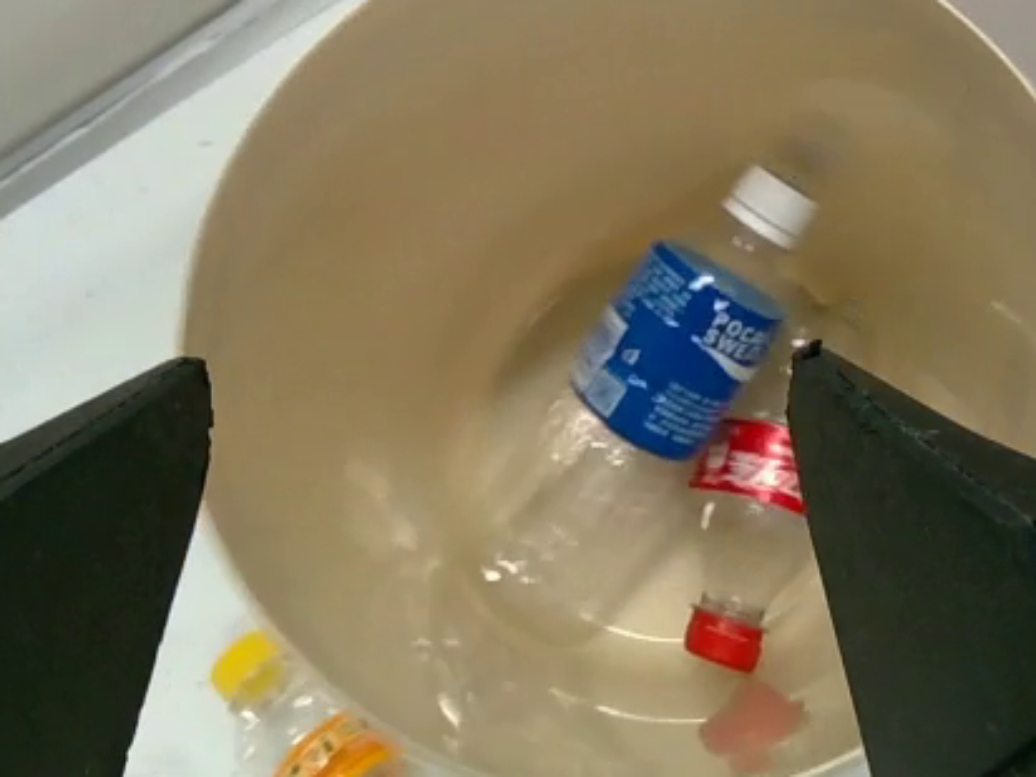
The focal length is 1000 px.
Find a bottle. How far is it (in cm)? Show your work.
Pixel: (665, 358)
Opposite edges: (574, 368), (713, 431)
Size in the image = sqrt((713 - 574)^2 + (431 - 368)^2) = 153 px
Real size ≈ 5.9 cm
Depth = focal length * real size / size in the image = 1000 * 5.9 / 153 = 38.6 cm
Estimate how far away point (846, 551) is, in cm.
12.2
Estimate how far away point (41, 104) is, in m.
0.614
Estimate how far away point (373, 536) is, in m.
0.305
